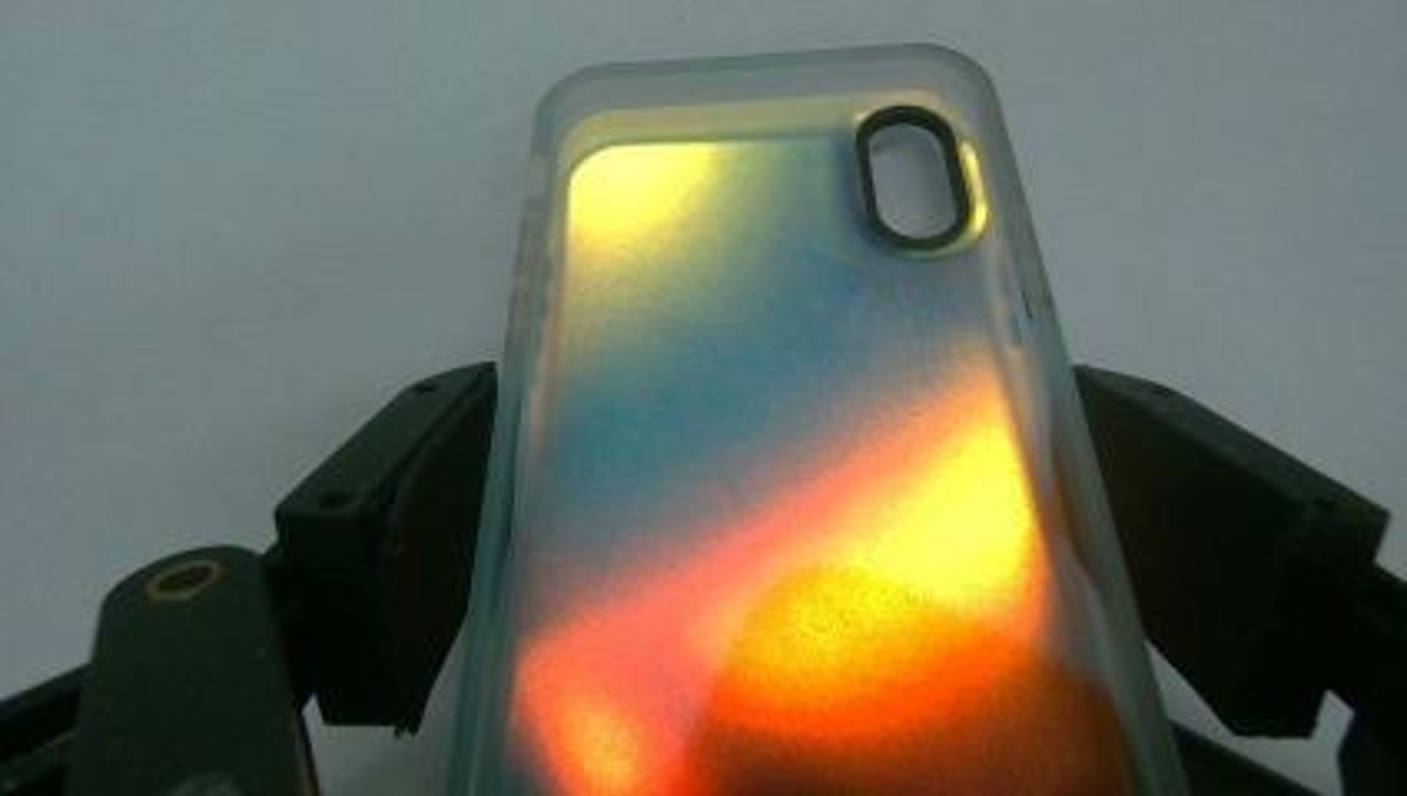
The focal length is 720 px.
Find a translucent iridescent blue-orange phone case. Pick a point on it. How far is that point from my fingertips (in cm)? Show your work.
Where the fingertips would meet: at (765, 446), depth ≈ 11.4 cm
Translucent iridescent blue-orange phone case: at (798, 605), depth ≈ 7.9 cm
Forward = object depth - fingertip depth = 7.9 - 11.4 = -3.5 cm
Right of the fingertips ≈ 0.1 cm
Down from the fingertips ≈ 1.5 cm
Total distance = √(forward² + right² + down²) = √((-3.5)² + 0.1² + 1.5²) = 3.8 cm
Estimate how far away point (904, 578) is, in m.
0.079
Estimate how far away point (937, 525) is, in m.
0.082
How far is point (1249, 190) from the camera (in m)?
0.125
